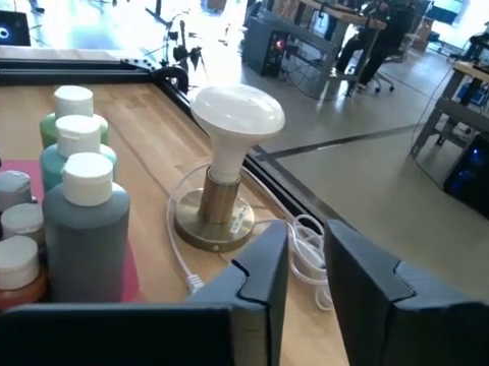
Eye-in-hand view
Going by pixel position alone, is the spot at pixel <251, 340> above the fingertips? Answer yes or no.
No.

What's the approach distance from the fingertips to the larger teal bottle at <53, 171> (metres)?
Around 0.111 m forward.

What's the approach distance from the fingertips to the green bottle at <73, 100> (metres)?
Around 0.160 m forward.

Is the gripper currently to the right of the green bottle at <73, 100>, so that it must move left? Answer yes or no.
yes

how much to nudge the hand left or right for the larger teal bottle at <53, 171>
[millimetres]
Estimate: 162 mm left.

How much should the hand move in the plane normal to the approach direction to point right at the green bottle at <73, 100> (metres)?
Shift 0.169 m left and 0.025 m up.

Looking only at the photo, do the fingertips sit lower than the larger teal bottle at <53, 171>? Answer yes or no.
Yes.

